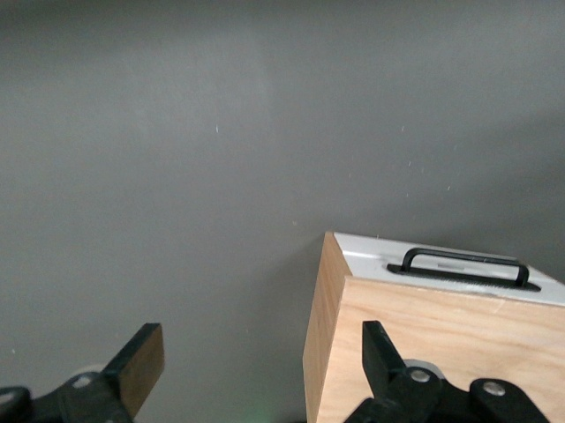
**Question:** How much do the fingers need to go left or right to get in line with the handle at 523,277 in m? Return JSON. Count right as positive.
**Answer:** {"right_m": 0.327}

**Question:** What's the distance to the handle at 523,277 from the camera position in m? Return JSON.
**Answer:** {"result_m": 0.452}

